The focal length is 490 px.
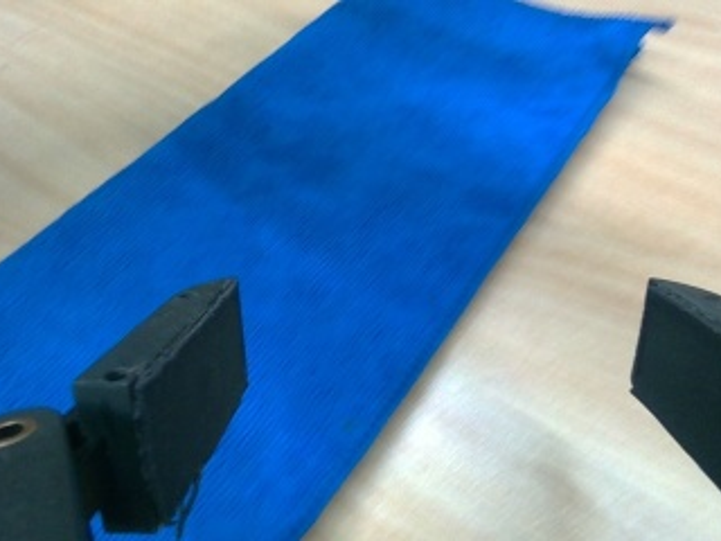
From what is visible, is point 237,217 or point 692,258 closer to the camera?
point 692,258

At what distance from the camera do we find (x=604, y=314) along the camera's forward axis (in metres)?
0.16

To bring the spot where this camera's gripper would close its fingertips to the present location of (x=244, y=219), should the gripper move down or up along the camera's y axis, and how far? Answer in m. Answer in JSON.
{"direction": "up", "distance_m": 0.026}

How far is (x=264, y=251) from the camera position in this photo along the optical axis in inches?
7.40

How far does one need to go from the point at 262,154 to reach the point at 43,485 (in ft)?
0.59

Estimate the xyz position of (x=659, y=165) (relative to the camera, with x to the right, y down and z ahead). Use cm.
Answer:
(12.0, -4.2, 18.7)

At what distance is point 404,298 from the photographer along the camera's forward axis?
0.551 feet

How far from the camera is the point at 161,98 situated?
25.9cm

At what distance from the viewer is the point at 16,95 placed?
0.28m

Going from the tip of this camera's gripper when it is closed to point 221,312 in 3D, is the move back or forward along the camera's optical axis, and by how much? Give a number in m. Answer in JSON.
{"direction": "back", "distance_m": 0.023}

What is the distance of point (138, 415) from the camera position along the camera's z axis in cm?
6.6

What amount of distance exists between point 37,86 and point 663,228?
32.1cm

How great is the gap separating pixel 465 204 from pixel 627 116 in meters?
0.09

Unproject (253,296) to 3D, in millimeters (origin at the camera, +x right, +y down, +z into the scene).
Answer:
(-38, 9, 178)

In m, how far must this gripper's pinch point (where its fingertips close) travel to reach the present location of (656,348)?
0.05

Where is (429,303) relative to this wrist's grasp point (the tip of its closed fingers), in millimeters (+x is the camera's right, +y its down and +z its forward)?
(7, 5, 55)

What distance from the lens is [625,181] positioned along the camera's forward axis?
18.5cm

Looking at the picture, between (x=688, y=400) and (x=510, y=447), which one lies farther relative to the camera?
(x=510, y=447)

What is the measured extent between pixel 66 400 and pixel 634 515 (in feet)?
0.57

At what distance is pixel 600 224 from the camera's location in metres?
0.18

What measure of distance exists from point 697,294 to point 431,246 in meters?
0.10

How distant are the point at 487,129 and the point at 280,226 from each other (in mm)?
97

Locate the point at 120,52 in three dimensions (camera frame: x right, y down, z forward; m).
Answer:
(-0.137, -0.124, 0.289)

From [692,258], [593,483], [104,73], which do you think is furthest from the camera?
[104,73]

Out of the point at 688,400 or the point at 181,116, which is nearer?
the point at 688,400

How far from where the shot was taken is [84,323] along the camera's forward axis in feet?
0.59

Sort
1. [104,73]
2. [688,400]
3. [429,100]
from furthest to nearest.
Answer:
[104,73]
[429,100]
[688,400]
